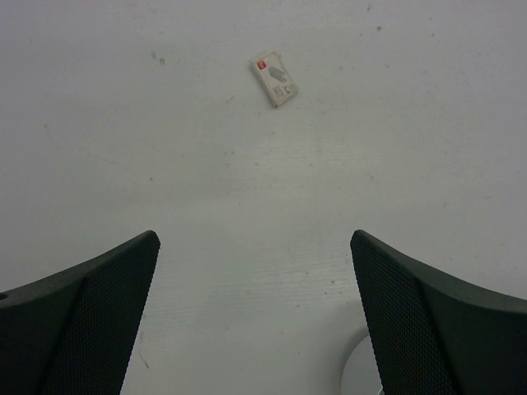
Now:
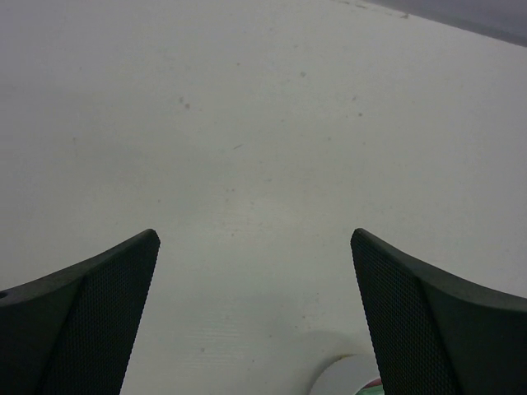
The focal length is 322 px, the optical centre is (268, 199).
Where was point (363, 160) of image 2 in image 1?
[388, 88]
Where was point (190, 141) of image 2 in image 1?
[173, 103]
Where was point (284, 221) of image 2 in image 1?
[297, 179]
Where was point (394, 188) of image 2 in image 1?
[430, 117]
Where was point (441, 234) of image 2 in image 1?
[497, 164]
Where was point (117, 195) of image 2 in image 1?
[105, 180]
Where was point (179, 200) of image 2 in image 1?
[174, 174]
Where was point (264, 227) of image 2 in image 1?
[275, 189]
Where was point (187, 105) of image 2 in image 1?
[161, 60]
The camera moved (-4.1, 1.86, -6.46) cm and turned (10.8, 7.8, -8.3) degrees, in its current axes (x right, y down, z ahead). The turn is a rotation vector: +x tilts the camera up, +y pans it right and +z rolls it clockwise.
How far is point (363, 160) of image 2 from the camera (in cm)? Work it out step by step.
In image 1: (388, 88)
Lens distortion: small
Without the rotation = (388, 88) rotated by (-10.8, -7.8, 8.3) degrees = (346, 169)
Parallax in x = 346 - 363 = -17 px
Pixels from centre = 346 - 268 = 78 px
Depth = (focal length * move right - pixels from centre * move ahead) / parallax = (322 * (-4.1) - 78 * (-6.46)) / (-17) = (-1320.2 - (-503.88)) / (-17) = -816.32 / (-17) = 48.0 cm
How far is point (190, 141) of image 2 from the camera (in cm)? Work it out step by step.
In image 1: (173, 103)
Lens distortion: small
Without the rotation = (173, 103) rotated by (-10.8, -7.8, 8.3) degrees = (139, 147)
Parallax in x = 139 - 190 = -51 px
Pixels from centre = 139 - 268 = -129 px
Depth = (focal length * move right - pixels from centre * move ahead) / parallax = (322 * (-4.1) - (-129) * (-6.46)) / (-51) = (-1320.2 - 833.34) / (-51) = -2153.54 / (-51) = 42.2 cm
